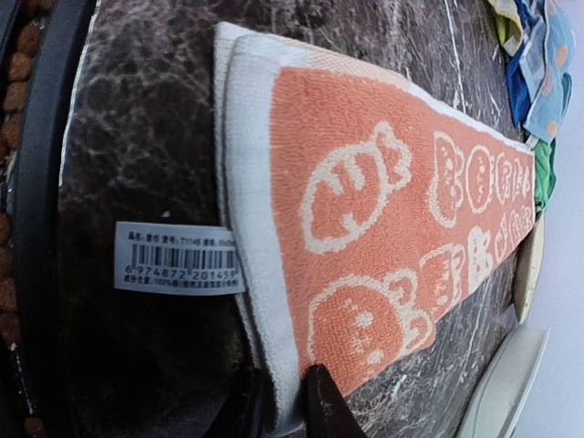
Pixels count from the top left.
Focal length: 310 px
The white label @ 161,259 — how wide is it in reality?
18mm
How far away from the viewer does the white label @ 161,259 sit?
74mm
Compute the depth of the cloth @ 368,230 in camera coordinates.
111mm
